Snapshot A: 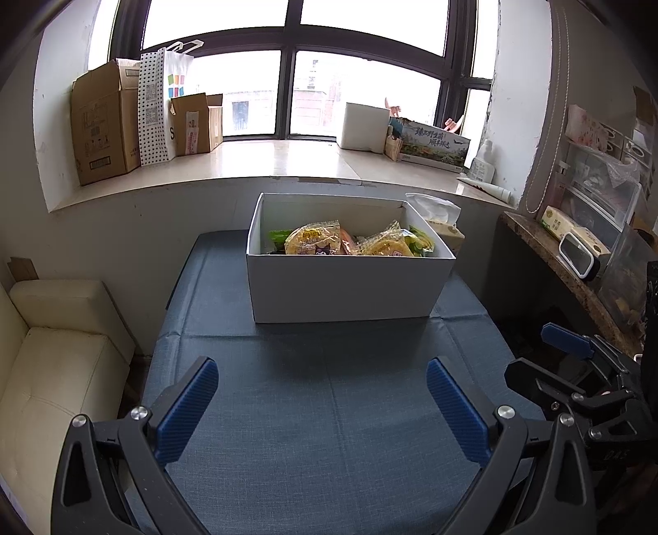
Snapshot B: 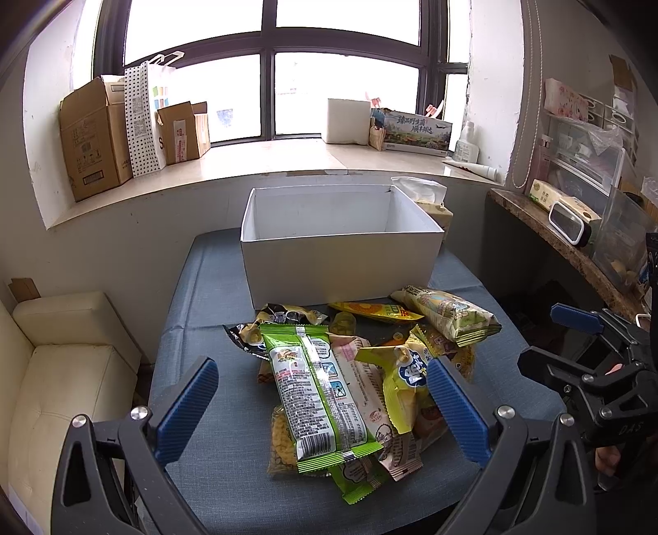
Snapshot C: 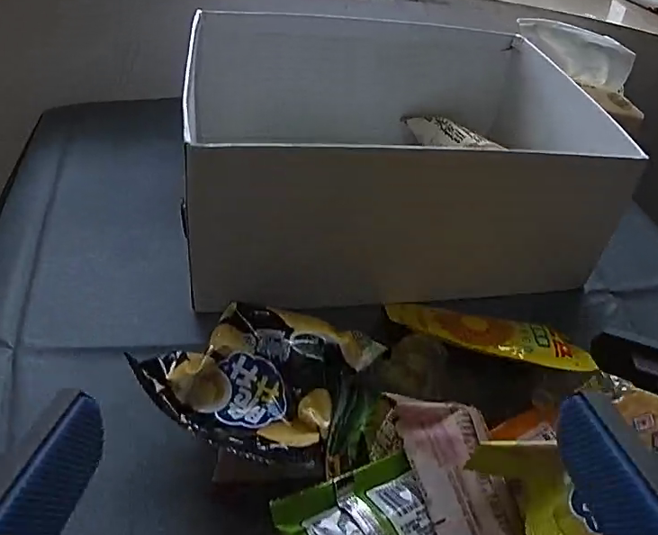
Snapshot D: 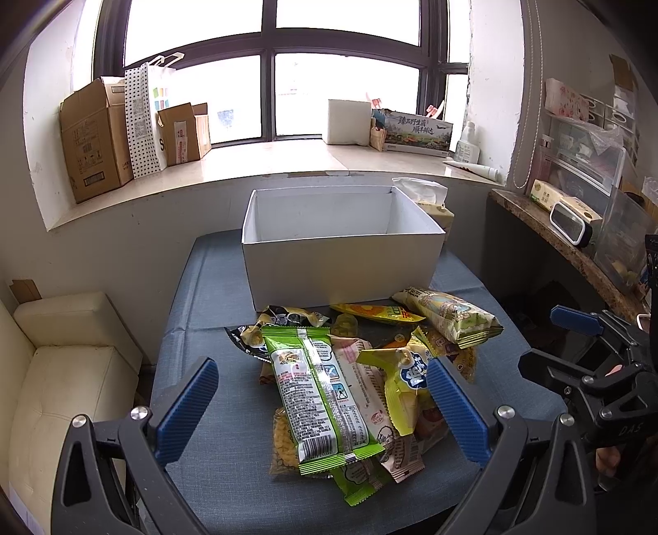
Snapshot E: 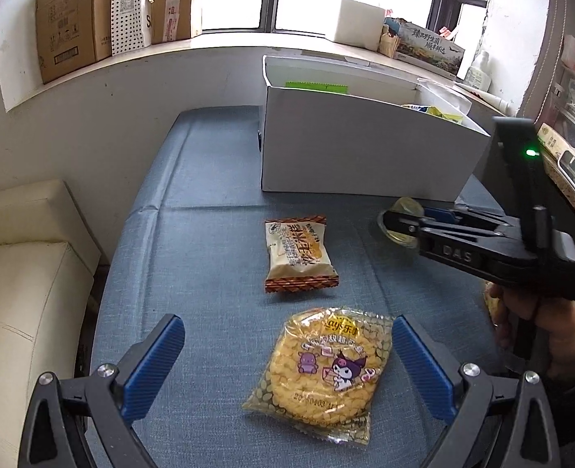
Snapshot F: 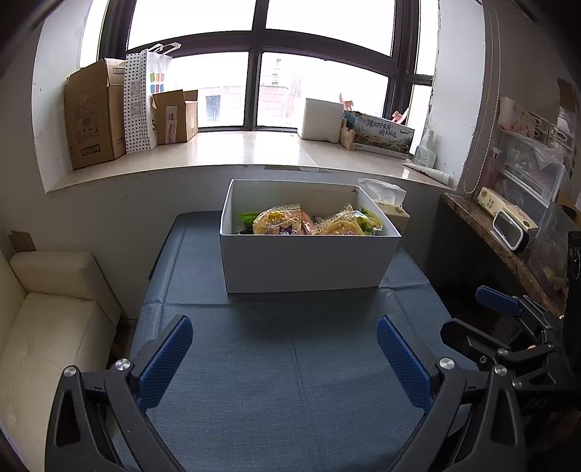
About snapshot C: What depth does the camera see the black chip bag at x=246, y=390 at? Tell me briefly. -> Looks like 259 mm.
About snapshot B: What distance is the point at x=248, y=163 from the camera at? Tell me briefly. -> About 586 mm.
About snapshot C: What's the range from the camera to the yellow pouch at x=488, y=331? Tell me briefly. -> Around 307 mm.
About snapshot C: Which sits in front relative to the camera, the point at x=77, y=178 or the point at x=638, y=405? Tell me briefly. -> The nearer one is the point at x=638, y=405.
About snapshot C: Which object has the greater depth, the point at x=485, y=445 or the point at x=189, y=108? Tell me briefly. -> It's the point at x=189, y=108.
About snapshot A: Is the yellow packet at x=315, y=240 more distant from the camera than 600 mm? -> No
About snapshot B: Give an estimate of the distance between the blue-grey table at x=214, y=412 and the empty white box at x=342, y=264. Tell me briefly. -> Best guess: 253 mm.
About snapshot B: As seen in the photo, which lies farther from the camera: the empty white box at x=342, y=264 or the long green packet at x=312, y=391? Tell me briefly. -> Farther: the empty white box
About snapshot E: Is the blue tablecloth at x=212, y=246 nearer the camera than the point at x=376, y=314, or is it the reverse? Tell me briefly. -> Looks like the point at x=376, y=314.
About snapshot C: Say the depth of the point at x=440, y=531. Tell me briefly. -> Estimated at 216 mm.
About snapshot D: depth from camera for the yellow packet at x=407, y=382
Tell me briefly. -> Close to 209 mm.
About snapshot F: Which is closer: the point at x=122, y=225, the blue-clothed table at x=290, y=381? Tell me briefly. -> The blue-clothed table at x=290, y=381, I think.
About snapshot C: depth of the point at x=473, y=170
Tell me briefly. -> I'd say 292 mm.
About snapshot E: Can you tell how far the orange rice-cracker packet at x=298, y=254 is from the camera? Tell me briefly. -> Depth: 204 mm.
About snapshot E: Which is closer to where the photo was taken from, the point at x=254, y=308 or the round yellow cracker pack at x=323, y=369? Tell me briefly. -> Closer: the round yellow cracker pack at x=323, y=369
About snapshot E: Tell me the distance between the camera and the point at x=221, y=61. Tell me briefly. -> The camera is 383 mm from the point at x=221, y=61.
